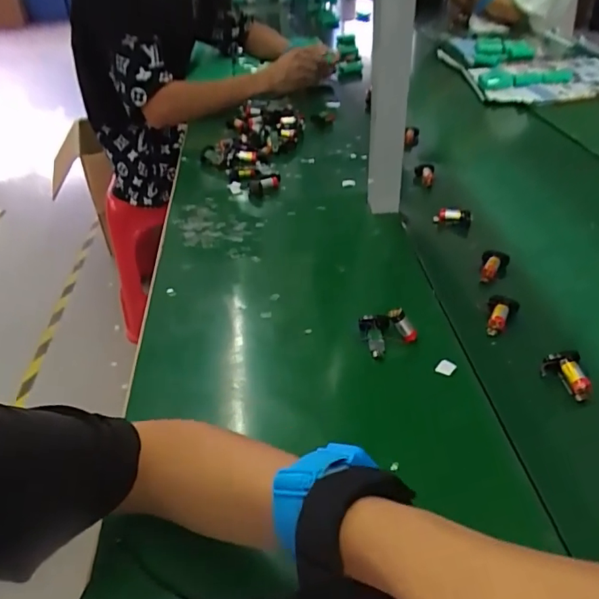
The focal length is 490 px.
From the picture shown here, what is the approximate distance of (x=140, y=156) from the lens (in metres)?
1.217

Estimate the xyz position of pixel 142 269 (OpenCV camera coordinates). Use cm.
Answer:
(-47.9, -9.2, 151.1)

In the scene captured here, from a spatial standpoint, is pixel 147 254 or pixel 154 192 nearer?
pixel 154 192

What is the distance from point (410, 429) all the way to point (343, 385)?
3.17 inches

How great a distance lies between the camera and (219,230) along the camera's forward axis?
2.305 ft

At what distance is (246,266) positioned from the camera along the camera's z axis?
0.621m

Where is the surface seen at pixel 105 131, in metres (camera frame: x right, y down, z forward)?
(-0.455, -0.393, 1.158)

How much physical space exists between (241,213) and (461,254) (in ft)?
1.039

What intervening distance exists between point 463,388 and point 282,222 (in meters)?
0.374

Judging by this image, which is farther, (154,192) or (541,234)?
(154,192)

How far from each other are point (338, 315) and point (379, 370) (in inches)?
3.15

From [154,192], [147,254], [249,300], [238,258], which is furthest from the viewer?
[147,254]

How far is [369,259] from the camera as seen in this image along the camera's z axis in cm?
63.7

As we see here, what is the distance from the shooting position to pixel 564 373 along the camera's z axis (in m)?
0.482

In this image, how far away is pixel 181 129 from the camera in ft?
3.771

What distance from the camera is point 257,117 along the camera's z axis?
104.1cm

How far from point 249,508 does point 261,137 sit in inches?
29.93

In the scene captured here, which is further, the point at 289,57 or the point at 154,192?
the point at 154,192

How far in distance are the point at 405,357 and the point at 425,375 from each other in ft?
0.093

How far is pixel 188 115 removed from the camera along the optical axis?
1.083 metres

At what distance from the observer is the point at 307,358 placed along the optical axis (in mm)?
523

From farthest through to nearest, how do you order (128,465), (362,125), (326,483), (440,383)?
(362,125), (440,383), (128,465), (326,483)

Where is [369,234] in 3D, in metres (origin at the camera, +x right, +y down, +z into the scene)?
(0.098, -0.090, 0.689)
